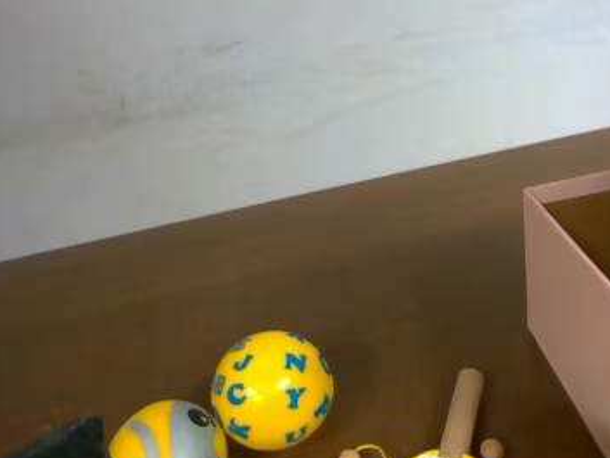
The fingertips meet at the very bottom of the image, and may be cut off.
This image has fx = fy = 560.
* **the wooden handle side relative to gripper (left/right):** right
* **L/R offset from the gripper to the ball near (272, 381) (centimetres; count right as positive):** -6
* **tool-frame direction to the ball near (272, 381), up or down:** down
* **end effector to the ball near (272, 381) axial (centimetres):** 15
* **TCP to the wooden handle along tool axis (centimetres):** 17
